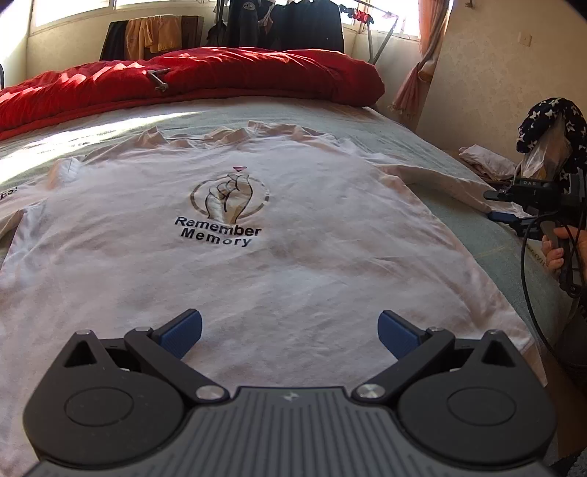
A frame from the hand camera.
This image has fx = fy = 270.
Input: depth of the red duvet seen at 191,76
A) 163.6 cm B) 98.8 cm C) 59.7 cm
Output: C
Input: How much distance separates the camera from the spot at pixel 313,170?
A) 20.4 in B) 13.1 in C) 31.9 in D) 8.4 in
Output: B
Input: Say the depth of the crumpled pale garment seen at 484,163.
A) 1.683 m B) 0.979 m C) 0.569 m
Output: B
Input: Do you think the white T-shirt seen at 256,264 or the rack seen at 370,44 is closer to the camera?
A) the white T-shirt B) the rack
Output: A
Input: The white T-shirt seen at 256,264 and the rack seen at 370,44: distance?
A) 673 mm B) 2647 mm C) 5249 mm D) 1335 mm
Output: B
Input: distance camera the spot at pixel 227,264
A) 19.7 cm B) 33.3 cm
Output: A
